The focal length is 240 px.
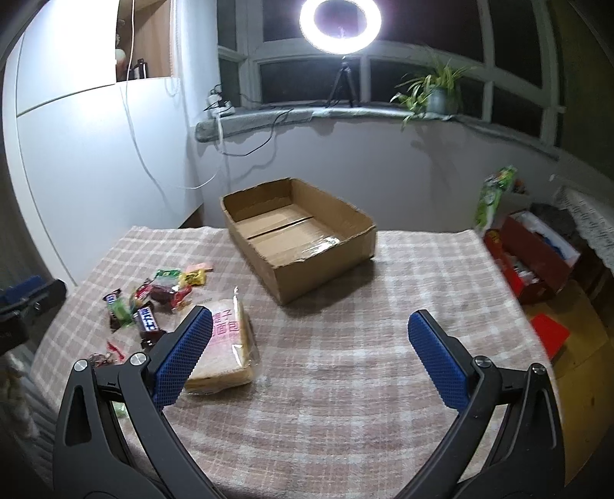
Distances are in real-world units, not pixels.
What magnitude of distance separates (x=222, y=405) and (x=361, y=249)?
0.257 m

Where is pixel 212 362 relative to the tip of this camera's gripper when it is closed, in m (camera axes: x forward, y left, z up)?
(0.058, 0.091, -0.076)

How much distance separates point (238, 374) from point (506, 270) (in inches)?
30.90

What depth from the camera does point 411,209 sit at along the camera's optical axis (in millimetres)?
808

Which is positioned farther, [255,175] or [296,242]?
[255,175]

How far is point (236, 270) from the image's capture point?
35.3 cm

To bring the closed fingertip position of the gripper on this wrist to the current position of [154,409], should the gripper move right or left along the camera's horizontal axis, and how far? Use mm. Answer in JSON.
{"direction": "left", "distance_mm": 43}

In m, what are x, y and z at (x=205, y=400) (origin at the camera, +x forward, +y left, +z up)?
(0.182, 0.104, -0.159)

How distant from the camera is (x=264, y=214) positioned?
48.9 centimetres

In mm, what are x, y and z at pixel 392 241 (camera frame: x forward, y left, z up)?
(394, -145, 2)

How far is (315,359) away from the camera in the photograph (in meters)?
0.226

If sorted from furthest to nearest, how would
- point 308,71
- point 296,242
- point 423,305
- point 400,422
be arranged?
point 308,71 → point 296,242 → point 423,305 → point 400,422

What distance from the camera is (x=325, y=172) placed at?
77.2cm

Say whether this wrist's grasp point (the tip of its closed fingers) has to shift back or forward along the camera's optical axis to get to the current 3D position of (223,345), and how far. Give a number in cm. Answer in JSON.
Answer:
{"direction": "forward", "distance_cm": 7.4}

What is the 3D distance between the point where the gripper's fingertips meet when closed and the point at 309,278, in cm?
16.0

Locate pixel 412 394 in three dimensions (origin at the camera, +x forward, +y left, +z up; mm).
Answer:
(179, -101, -147)

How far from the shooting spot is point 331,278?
31.4 cm

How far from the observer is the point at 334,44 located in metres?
0.571

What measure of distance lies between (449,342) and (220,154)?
2.845ft

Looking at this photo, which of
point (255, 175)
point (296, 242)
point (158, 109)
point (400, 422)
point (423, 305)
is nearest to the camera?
point (400, 422)

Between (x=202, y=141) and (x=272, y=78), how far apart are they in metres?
0.865

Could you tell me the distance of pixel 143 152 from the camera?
52.1cm

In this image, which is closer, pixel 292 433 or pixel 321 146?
pixel 292 433

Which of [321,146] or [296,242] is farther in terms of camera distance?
[321,146]

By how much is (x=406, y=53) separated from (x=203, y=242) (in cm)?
152.3

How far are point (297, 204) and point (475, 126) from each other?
68.4 cm

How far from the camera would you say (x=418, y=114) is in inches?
23.30
